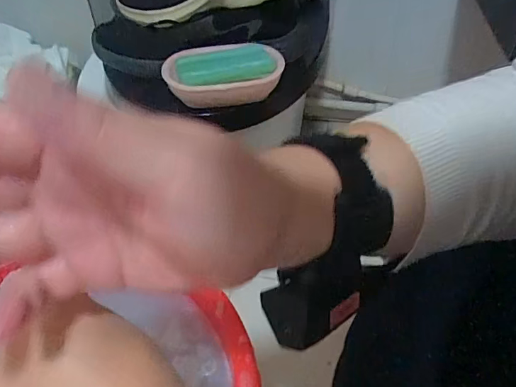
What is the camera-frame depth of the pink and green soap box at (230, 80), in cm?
54.0
